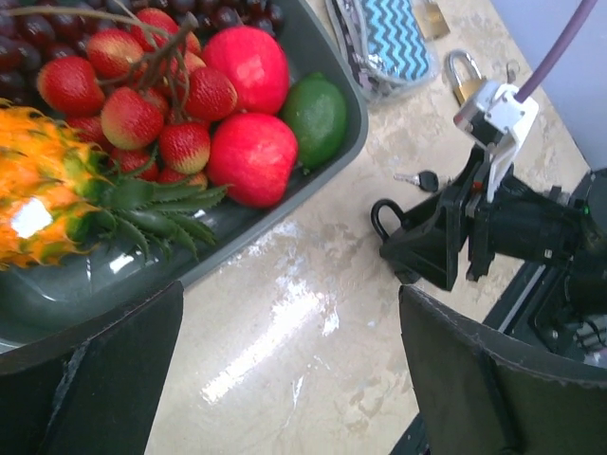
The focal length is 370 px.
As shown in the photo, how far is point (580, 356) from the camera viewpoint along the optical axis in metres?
0.510

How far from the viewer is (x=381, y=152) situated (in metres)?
0.434

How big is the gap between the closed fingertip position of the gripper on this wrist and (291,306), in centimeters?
20.8

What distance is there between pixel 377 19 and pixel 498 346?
40.0 centimetres

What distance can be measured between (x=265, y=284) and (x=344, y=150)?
147 mm

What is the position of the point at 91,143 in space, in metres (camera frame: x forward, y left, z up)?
(0.230, 0.137, 0.055)

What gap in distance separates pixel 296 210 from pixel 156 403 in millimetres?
264

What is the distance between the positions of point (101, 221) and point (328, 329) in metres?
0.223

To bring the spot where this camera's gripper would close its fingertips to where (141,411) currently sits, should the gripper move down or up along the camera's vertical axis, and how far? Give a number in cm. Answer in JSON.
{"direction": "down", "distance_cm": 3.1}

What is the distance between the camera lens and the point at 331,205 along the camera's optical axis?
15.39 inches

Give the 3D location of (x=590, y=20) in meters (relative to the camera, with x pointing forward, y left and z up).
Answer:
(0.566, -0.433, 0.324)

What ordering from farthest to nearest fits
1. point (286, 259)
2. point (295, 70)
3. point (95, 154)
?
point (295, 70) > point (286, 259) > point (95, 154)

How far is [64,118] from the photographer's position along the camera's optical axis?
0.902ft

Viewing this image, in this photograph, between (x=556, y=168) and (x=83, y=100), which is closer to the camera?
(x=83, y=100)

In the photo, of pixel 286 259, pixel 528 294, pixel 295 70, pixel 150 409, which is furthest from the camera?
pixel 528 294

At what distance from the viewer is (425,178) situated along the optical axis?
0.451 m

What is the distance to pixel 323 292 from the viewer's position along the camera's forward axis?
0.368 meters

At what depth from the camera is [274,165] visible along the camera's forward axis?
0.944 ft

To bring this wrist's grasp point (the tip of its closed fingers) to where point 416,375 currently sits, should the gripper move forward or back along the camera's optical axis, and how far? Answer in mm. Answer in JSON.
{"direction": "back", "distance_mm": 26}

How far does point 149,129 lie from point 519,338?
48.6 centimetres

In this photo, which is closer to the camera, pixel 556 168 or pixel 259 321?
pixel 259 321

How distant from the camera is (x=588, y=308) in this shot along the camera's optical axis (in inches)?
19.41

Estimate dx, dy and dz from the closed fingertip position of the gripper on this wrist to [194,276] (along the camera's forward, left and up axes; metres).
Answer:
(0.110, 0.072, -0.008)

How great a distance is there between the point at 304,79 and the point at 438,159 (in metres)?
0.222

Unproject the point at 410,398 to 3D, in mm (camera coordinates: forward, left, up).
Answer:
(389, -107, -178)

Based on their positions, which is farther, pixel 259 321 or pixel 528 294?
pixel 528 294

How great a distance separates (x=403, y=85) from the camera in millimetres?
405
